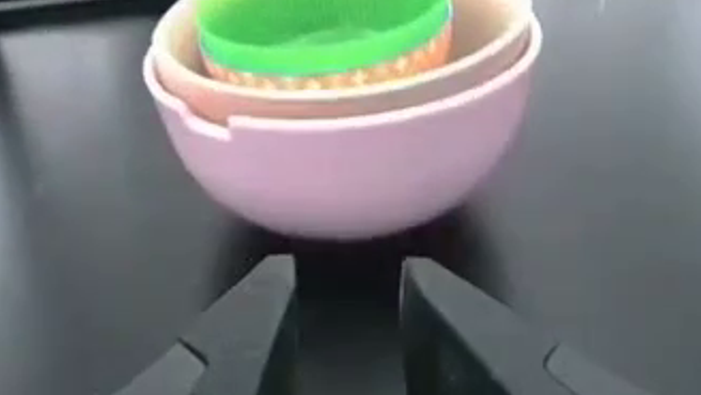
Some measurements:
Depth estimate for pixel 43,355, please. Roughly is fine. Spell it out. twenty-nine centimetres
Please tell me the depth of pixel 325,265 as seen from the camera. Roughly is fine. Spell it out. thirty-four centimetres
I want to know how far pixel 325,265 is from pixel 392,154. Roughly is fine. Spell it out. nine centimetres
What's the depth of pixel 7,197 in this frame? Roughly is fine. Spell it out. forty-one centimetres
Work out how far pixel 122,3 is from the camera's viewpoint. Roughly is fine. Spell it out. seventy centimetres
